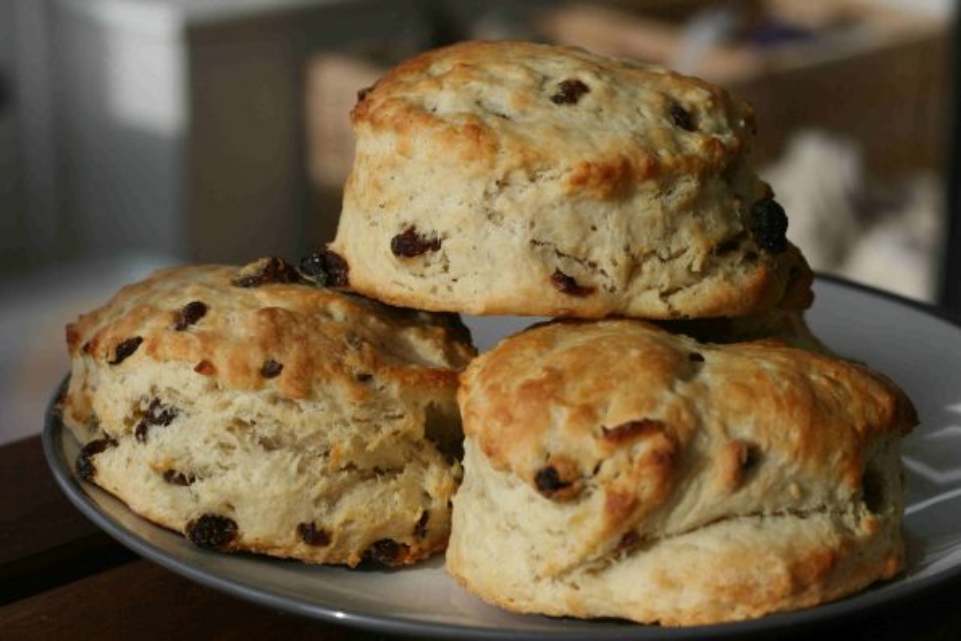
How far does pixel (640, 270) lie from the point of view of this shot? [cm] Looking through the camera, pixel (640, 270) is about 34.0 centimetres away.
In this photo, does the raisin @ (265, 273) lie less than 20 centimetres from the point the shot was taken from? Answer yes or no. no
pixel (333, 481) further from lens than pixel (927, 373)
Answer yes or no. no
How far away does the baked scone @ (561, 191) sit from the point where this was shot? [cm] Looking through the camera, the baked scone @ (561, 191) is about 33.4 centimetres away.
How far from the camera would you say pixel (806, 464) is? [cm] Pixel (806, 464) appears at a camera distance of 31.2 centimetres.
